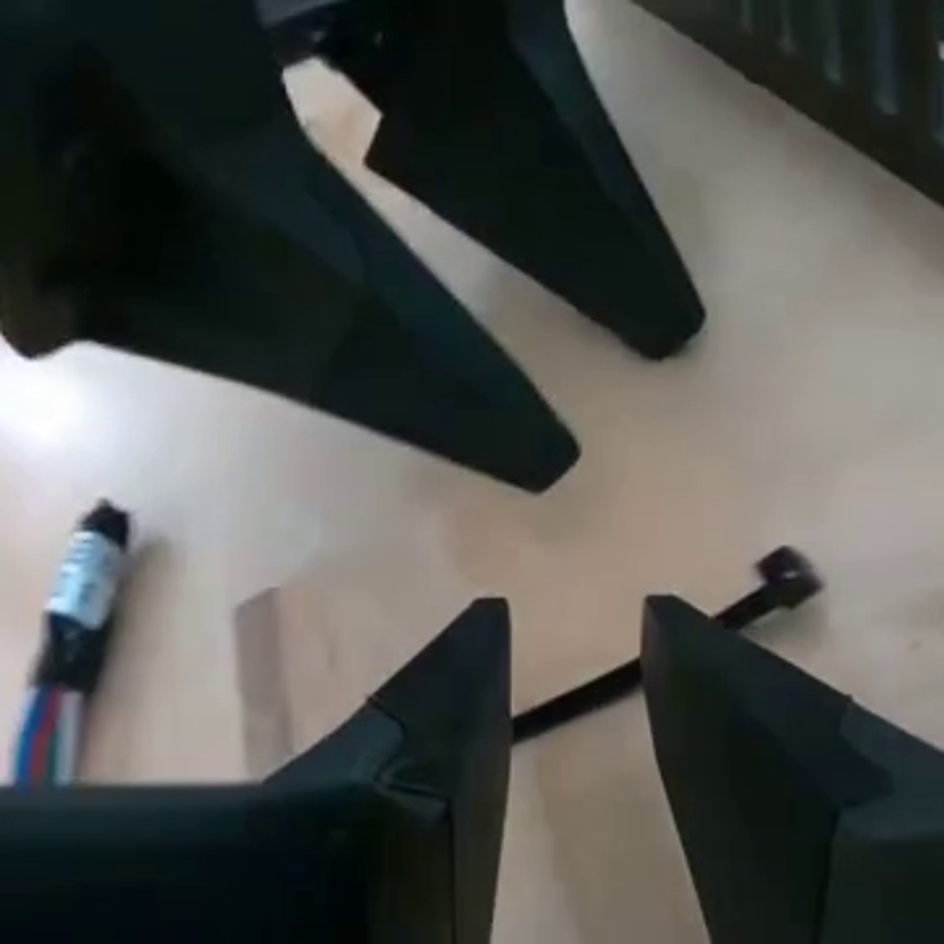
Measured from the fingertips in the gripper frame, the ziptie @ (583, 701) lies 0.1 centimetres to the right, 1.5 centimetres down and 0.4 centimetres forward.
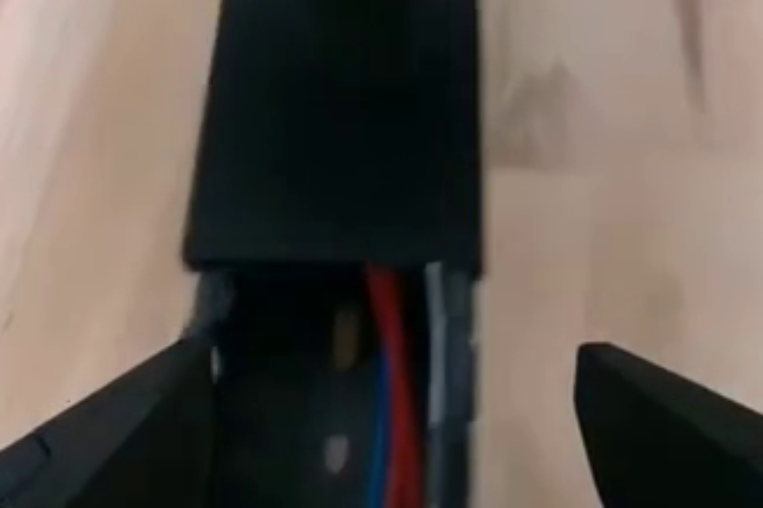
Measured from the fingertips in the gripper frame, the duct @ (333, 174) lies 1.1 centimetres to the left, 2.3 centimetres up and 3.2 centimetres forward.
